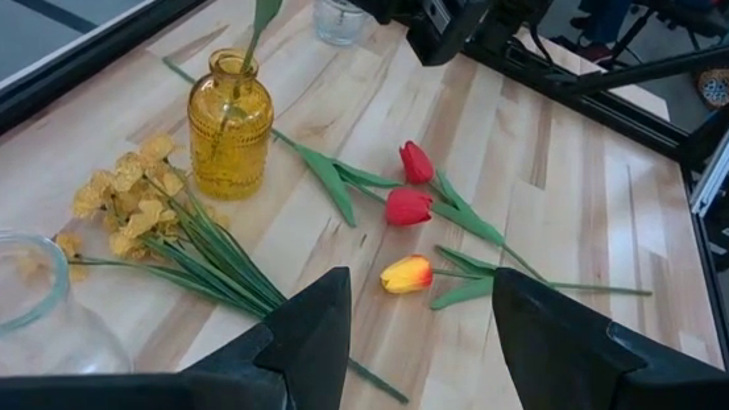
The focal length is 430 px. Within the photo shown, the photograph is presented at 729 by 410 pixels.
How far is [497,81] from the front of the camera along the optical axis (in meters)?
0.649

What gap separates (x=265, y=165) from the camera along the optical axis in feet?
1.404

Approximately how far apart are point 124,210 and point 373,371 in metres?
0.227

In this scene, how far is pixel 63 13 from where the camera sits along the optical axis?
1681 mm

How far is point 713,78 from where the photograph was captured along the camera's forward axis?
284.6 cm

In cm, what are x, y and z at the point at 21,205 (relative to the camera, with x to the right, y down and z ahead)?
(-26.3, 0.0, 33.7)

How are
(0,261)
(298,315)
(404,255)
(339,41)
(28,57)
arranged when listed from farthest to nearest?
(28,57) > (339,41) > (404,255) > (0,261) > (298,315)

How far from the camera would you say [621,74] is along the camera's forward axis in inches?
24.33

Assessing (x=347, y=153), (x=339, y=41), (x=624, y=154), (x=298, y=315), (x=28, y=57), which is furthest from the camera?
(x=28, y=57)

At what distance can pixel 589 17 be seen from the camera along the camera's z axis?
2413 millimetres

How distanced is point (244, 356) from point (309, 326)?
1.3 centimetres

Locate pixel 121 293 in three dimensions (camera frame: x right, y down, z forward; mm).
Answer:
(-178, 65, 318)

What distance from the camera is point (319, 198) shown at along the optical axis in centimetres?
42.2

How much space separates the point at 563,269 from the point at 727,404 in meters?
0.457

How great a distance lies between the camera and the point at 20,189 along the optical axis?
0.345 m

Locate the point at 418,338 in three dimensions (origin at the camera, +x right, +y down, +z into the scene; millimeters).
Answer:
(47, 114, 362)

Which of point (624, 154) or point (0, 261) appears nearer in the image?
point (0, 261)

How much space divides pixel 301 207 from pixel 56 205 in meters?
0.194

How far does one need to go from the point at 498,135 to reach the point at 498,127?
1.7cm

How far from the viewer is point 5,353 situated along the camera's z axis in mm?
185

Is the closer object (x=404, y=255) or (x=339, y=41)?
(x=404, y=255)

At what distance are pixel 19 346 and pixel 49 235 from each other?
178mm

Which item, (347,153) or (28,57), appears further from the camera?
(28,57)
